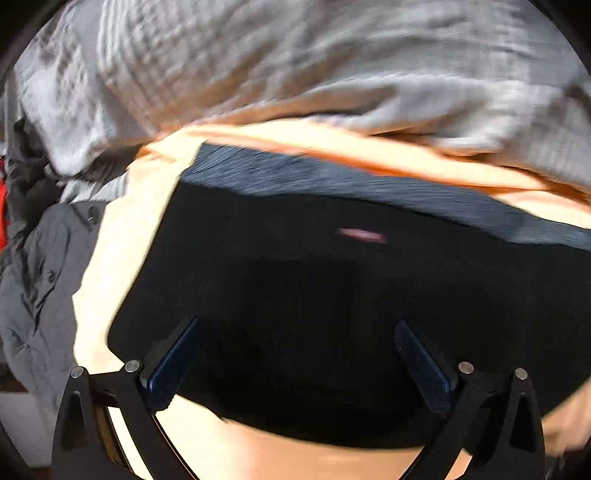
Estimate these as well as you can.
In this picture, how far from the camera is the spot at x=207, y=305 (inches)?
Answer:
6.2
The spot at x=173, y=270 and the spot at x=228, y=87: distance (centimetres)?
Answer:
16.9
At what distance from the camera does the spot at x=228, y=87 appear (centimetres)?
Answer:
15.9
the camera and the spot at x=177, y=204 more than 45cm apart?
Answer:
nope
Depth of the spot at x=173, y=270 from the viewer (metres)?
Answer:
0.174
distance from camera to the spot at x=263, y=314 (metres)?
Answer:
0.152
